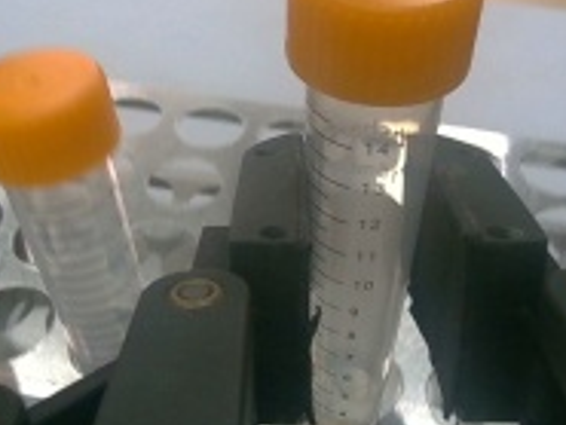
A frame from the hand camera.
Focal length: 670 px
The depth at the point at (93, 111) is 0.094 m.
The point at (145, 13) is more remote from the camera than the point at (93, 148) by 0.278 m.
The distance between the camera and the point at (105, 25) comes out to 0.363 m.
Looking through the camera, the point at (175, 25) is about 0.365 m away.
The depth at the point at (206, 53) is 0.346 m.
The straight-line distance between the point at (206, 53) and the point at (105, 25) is 0.062 m.
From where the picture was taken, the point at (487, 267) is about 0.072 m away.
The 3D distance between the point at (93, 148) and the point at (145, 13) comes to 0.300 m.
